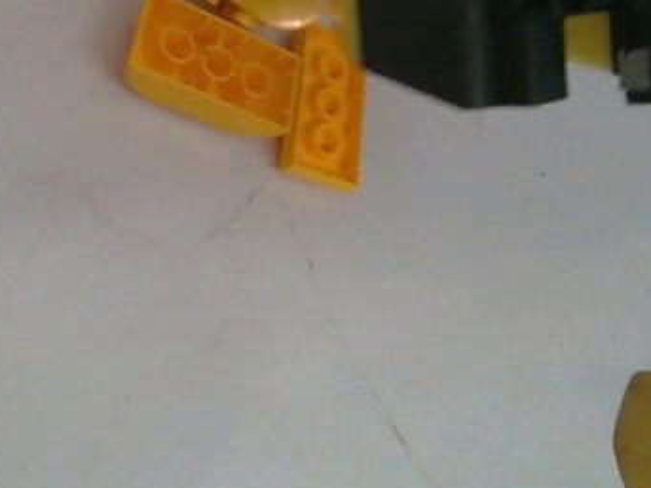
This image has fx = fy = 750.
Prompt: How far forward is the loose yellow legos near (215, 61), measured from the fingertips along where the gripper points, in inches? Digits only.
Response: 7.2

